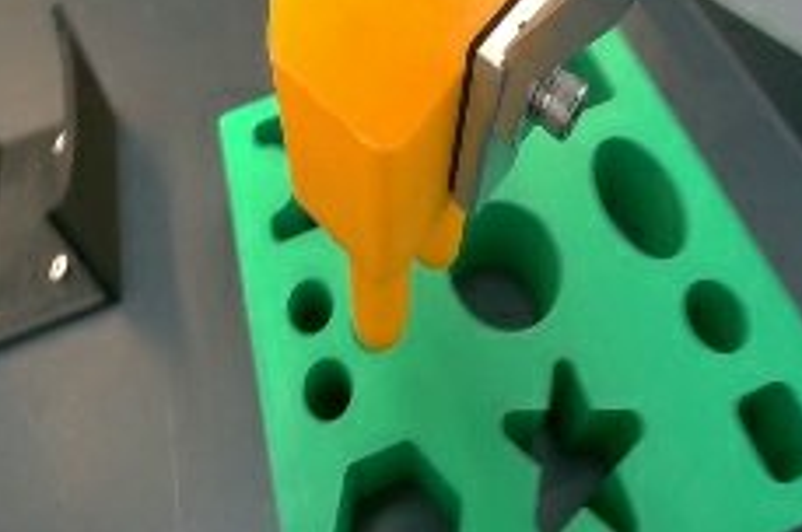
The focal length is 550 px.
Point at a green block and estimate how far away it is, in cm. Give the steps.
Position in the image: (621, 316)
Endpoints: (259, 391), (788, 306)
Size in the image = sqrt((788 - 259)^2 + (391 - 306)^2) = 536 px
Physical size ≈ 23.3 cm
Distance from the camera = focal length * physical size / size in the image = 550 * 23.3 / 536 = 23.9 cm
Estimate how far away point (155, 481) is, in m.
0.28
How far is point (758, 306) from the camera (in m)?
0.24
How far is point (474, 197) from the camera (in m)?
0.14
